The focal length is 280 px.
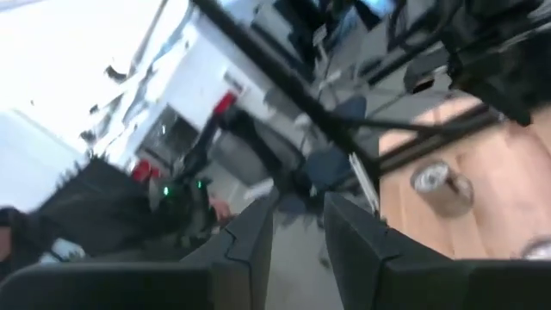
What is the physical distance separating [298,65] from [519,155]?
4.09m

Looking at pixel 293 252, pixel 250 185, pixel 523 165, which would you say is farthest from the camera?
pixel 293 252

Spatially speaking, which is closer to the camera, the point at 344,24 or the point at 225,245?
the point at 225,245

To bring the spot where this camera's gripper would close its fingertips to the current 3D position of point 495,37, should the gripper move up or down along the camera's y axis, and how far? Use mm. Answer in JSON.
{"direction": "up", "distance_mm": 135}

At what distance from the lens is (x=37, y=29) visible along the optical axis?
348.9 cm

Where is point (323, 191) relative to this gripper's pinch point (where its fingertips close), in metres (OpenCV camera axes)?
(0.154, 0.097, 0.812)

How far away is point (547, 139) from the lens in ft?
1.63

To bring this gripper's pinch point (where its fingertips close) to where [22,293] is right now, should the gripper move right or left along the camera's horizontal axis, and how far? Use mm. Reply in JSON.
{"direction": "left", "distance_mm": 43}

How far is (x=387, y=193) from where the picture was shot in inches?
28.41

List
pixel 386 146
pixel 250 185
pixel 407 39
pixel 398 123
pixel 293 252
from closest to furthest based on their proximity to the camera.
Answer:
pixel 398 123
pixel 386 146
pixel 407 39
pixel 250 185
pixel 293 252

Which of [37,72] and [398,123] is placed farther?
[37,72]

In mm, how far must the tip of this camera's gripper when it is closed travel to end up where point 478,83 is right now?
289

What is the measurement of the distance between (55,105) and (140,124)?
121.2 cm

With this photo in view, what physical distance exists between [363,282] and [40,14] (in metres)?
4.92

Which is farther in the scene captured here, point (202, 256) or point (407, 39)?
point (407, 39)

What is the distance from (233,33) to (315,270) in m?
1.76

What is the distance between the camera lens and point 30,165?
3.18m

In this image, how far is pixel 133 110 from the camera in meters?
4.63

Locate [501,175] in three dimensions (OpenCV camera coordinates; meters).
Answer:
(0.428, 0.035, 0.519)

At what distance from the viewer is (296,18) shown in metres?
4.48

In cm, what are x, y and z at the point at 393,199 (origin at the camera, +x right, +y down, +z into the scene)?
(29.8, 10.6, 69.4)

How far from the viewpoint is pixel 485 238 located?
18.39 inches

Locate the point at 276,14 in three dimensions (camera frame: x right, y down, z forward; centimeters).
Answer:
(5.6, -229.3, 448.3)

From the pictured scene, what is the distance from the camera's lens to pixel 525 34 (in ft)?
0.89

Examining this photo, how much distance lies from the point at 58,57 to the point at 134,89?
1.12 metres

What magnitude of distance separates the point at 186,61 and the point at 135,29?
3.044ft

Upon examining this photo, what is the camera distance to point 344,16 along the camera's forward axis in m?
4.31
